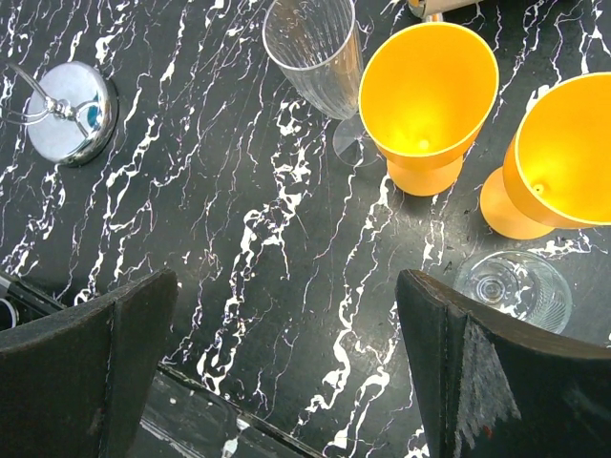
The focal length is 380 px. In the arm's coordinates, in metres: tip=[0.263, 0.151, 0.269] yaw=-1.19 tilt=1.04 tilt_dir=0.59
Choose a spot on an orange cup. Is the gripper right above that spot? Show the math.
Orange cup: at (430, 85)
Where the gripper would land: (374, 277)
Error right in the picture: about 0.061 m
Error up in the picture: about 0.141 m
Picture right, in the arm's axes = (cos(yaw), sin(yaw)) = (cos(-1.19), sin(-1.19)) = (0.372, -0.928)
Picture up, in the arm's axes = (-sin(yaw), cos(yaw)) = (0.928, 0.372)
Move = error right * picture right + error up * picture up = 0.061 * (0.372, -0.928) + 0.141 * (0.928, 0.372) = (0.154, -0.004) m
Target = tip + move = (0.263, 0.151) + (0.154, -0.004) = (0.417, 0.147) m
Length of the move = sqrt(0.154^2 + (-0.004)^2) = 0.154 m
Lined up (within 0.02 m)? 0.154 >= 0.02, so no
